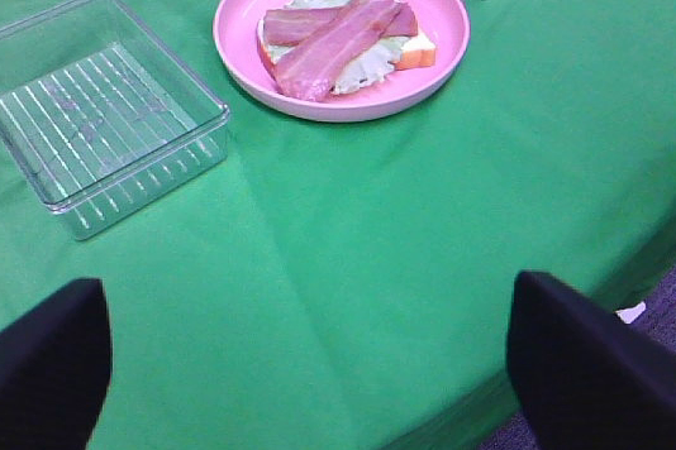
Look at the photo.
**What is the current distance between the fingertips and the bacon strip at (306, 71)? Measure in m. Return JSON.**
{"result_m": 0.378}

